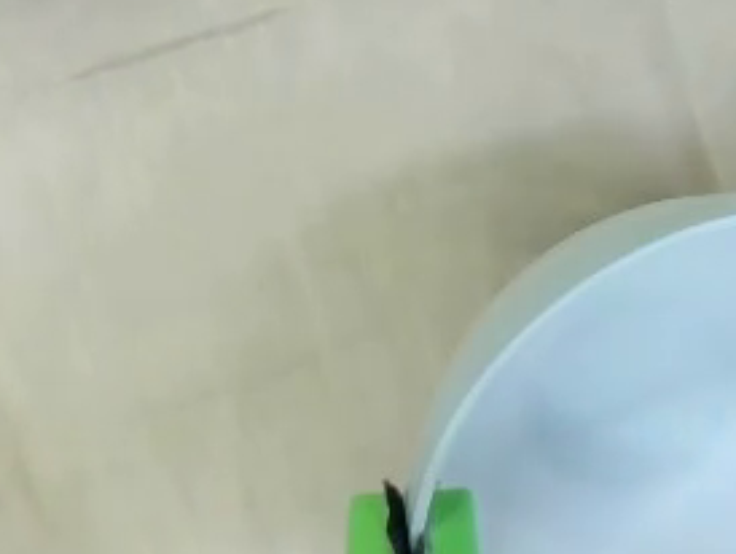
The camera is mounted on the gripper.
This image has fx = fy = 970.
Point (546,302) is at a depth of 14cm.
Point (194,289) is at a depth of 21cm.
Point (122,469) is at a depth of 22cm.
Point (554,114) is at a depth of 21cm.
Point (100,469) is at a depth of 22cm.
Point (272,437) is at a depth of 22cm.
